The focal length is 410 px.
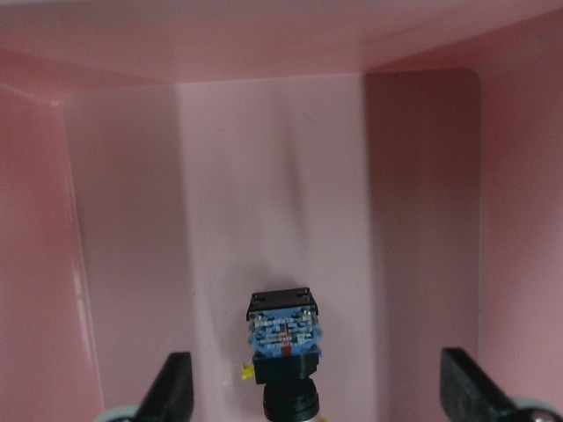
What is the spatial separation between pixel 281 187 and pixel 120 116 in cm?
8.9

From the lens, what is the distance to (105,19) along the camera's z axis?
0.414ft

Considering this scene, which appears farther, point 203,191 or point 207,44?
point 203,191

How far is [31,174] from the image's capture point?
7.14 inches

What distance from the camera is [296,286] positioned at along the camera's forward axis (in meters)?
0.222

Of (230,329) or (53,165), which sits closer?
(53,165)

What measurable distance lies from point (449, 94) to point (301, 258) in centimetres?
11.5

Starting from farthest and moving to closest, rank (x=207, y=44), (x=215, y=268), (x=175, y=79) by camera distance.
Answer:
1. (x=215, y=268)
2. (x=175, y=79)
3. (x=207, y=44)

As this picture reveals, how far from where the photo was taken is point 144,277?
218 millimetres

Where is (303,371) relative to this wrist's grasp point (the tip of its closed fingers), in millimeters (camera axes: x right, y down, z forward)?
(-2, 18, 34)

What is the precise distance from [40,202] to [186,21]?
0.369 feet

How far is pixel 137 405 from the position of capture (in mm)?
228

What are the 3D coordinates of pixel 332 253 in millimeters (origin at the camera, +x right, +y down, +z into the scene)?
(27, 22, 220)

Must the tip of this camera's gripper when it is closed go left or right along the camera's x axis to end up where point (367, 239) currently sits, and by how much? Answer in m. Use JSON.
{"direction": "right", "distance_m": 0.033}

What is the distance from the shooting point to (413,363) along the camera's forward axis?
231 millimetres

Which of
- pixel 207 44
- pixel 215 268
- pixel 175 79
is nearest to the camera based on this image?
pixel 207 44

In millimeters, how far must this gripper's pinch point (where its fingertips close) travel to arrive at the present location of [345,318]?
69

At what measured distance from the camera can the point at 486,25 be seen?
0.154 metres

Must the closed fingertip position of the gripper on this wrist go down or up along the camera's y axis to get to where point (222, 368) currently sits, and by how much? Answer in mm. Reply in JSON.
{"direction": "down", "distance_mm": 29}

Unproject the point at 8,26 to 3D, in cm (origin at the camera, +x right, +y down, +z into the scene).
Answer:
(-8.5, -5.7, 12.5)

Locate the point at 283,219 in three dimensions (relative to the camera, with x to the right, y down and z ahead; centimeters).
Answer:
(0.1, 0.4, 21.7)

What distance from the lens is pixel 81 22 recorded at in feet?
0.417

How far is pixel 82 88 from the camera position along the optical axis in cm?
20.0

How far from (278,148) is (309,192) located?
0.028 m

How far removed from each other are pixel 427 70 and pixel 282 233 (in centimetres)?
11.3

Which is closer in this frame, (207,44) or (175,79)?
(207,44)

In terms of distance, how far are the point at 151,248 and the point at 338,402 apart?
0.446 ft
